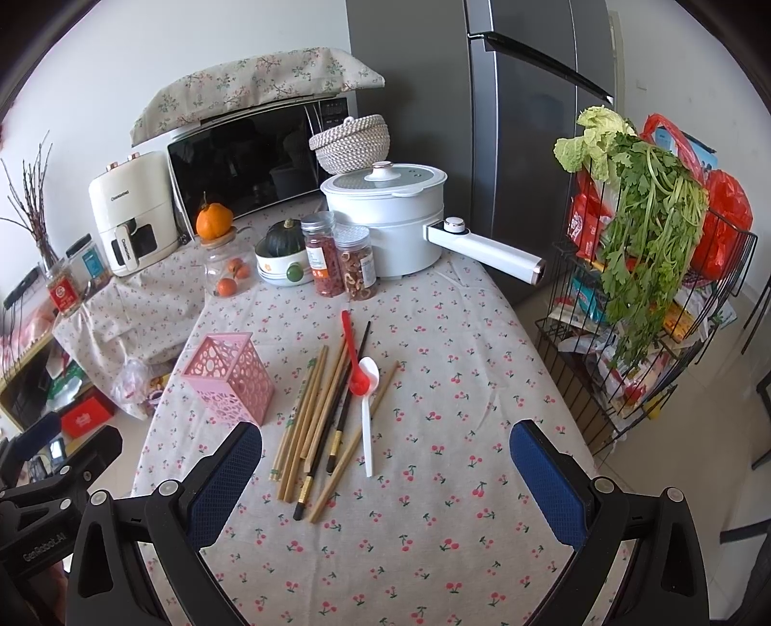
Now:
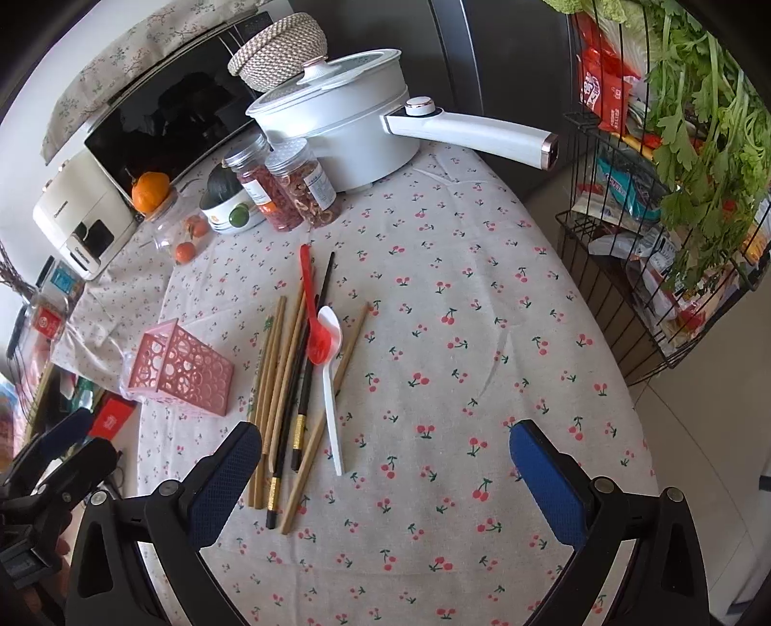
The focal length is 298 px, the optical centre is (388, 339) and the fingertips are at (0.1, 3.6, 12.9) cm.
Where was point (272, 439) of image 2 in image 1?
[311, 447]
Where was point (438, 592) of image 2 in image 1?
[447, 568]
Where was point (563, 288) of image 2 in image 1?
[536, 367]
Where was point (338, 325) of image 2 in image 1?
[377, 371]
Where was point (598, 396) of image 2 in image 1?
[558, 433]
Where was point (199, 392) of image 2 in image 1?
[250, 398]
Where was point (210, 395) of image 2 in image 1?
[256, 404]
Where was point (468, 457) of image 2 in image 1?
[468, 468]
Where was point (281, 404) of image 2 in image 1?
[322, 421]
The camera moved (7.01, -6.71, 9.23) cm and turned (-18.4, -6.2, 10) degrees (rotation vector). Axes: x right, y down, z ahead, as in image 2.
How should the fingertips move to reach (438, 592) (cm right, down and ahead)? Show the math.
In image 1: (447, 568)
Lens distortion: too large to triangulate
Depth by eye ~ 15.7 cm
Right of the camera ~ 3.7 cm
Down from the camera ~ 18.7 cm
Offset = (right, down, depth) - fingertips = (3.7, 18.7, 15.7) - (0.1, 3.6, 12.9) = (3.6, 15.1, 2.8) cm
Between the fingers? no
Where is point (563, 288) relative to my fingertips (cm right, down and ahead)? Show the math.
In image 1: (536, 367)
Lens distortion: too large to triangulate
Depth by eye ~ 24.2 cm
Right of the camera ~ 16.4 cm
Down from the camera ~ -4.7 cm
Offset = (right, down, depth) - fingertips = (16.4, -4.7, 24.2) - (0.1, 3.6, 12.9) = (16.3, -8.3, 11.3) cm
Between the fingers? no
